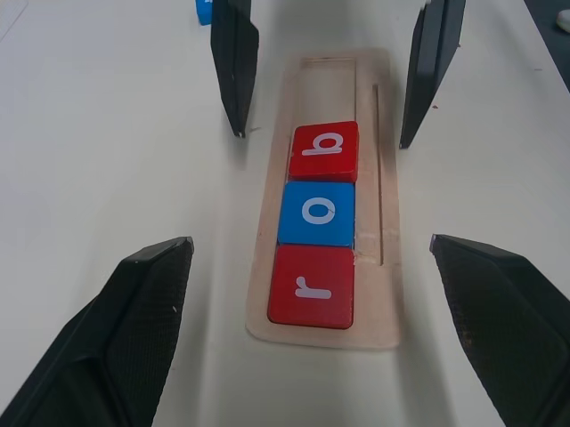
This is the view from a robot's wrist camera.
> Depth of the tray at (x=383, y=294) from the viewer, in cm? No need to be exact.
12
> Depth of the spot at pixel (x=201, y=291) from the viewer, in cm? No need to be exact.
14
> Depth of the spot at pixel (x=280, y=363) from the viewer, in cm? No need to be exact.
12
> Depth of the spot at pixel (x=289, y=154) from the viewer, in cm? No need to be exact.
16
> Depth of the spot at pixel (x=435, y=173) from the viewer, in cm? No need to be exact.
15
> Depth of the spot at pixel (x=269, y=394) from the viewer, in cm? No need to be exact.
11
